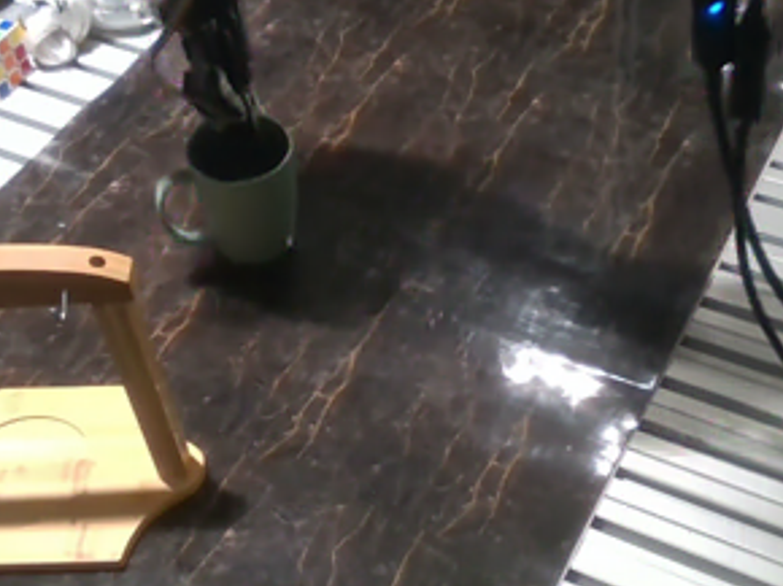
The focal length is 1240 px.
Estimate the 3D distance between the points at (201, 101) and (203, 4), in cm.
7.3
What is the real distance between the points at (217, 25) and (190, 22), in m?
0.036
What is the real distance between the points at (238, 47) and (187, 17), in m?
0.077
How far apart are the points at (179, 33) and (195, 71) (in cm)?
2.8
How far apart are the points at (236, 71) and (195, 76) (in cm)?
4.6
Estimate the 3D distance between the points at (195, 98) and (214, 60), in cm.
3.1
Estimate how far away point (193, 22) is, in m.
0.859
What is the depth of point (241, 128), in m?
0.954
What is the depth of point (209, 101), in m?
0.892
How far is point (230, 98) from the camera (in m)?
0.904
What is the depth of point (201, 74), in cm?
87.2
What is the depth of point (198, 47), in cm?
87.4
